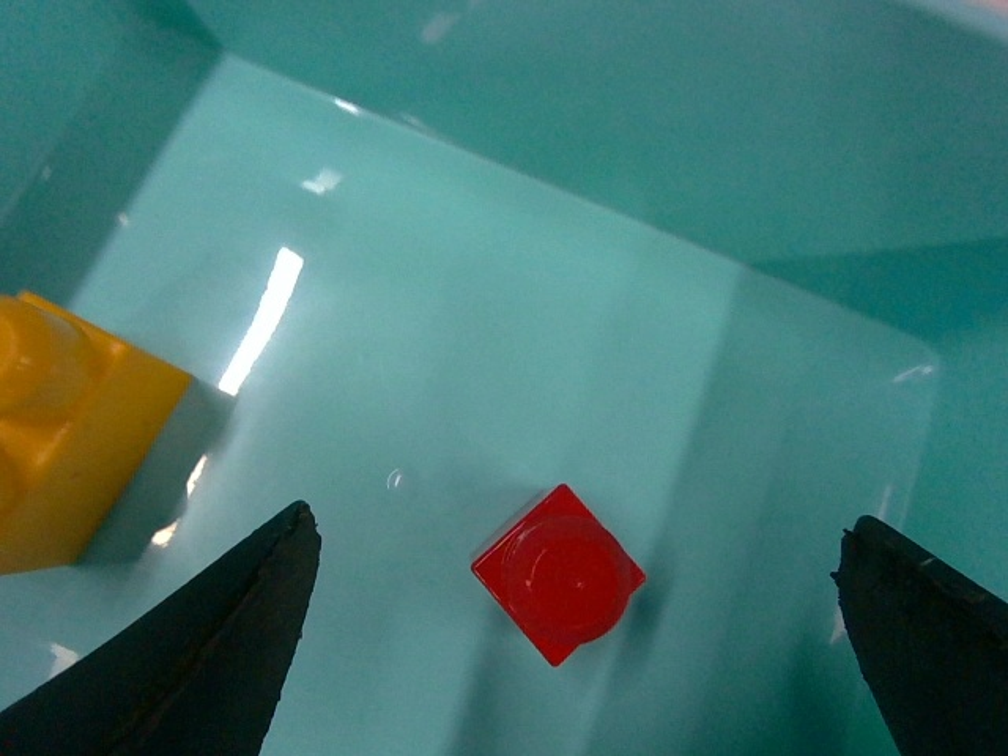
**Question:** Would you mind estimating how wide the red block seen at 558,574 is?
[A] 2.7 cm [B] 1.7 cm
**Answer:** [A]

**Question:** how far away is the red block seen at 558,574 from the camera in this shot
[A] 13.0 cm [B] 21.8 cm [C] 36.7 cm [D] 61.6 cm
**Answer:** [A]

